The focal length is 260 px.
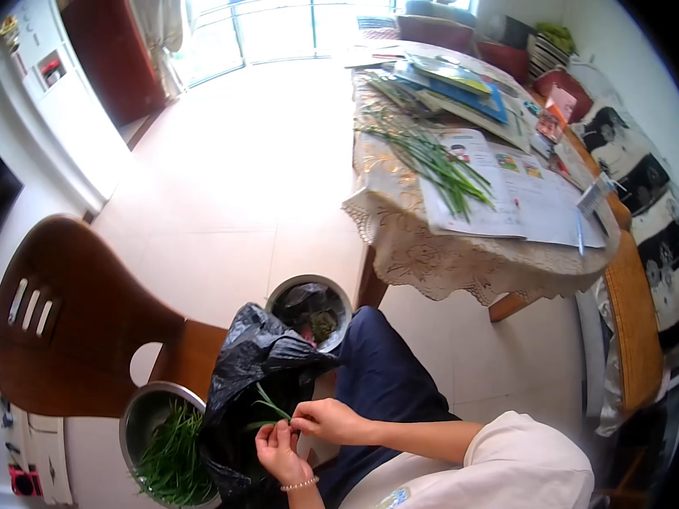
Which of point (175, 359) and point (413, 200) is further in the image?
point (175, 359)

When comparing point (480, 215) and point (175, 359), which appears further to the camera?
point (175, 359)

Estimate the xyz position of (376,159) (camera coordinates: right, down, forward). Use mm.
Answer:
(67, -166, 432)

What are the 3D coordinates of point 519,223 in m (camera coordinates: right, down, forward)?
(0.306, -0.057, 0.364)

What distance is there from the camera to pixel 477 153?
43.4 centimetres

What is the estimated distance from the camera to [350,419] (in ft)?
0.982

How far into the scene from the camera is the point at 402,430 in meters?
0.282

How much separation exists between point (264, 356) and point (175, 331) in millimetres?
365

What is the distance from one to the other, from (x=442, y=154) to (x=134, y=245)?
5.925 feet

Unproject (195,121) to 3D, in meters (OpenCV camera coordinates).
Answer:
(-1.221, -1.195, 1.815)

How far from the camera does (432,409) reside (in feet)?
1.478

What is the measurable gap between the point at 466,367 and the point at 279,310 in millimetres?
776

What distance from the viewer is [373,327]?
56.3cm

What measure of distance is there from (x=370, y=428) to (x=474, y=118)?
621 mm

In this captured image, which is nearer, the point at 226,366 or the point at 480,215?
the point at 480,215

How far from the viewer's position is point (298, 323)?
991 mm

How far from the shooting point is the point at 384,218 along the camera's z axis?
16.61 inches

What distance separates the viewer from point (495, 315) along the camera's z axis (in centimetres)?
95.9

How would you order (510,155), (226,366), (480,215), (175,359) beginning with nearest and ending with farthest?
(480,215)
(226,366)
(510,155)
(175,359)

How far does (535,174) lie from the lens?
441 mm

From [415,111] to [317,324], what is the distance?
76.3 cm

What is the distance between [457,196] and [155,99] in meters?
2.960

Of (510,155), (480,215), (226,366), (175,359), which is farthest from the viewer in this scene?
(175,359)
